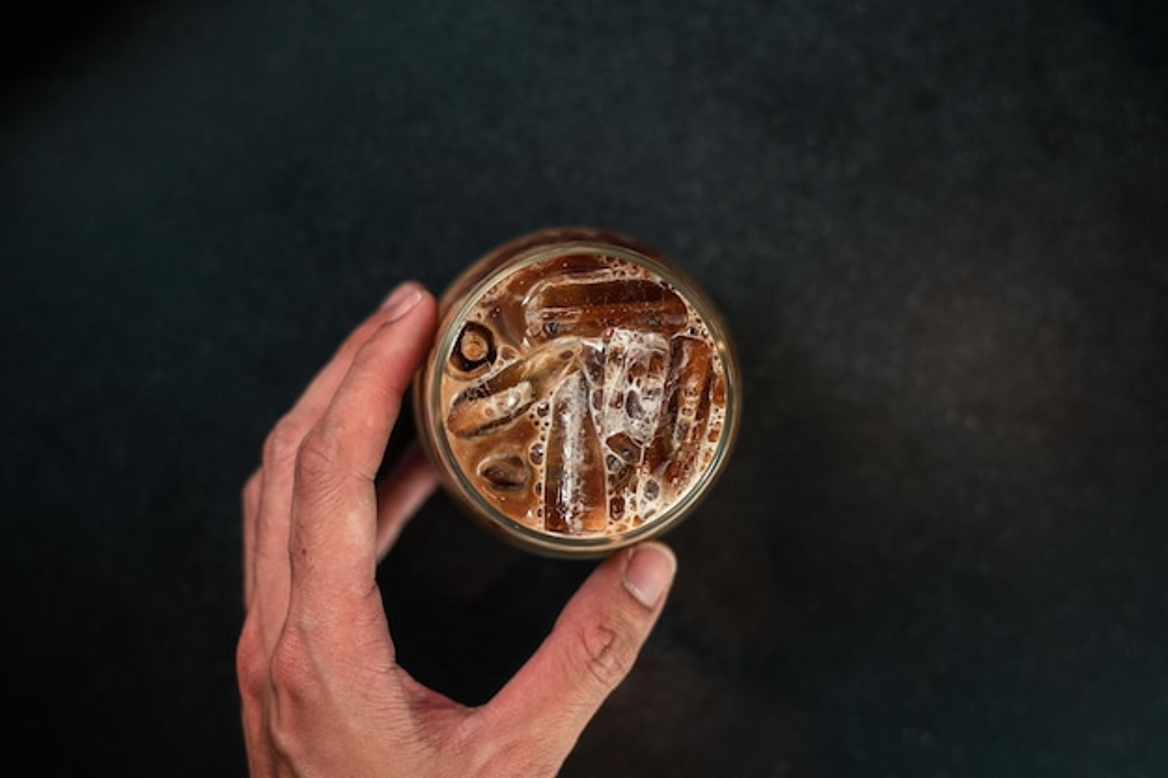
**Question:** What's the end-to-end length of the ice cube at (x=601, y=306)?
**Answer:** 3.9 centimeters

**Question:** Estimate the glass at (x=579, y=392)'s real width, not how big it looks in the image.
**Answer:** 8.0 centimeters

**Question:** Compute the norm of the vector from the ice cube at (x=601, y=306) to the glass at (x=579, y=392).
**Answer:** 2.2 centimeters

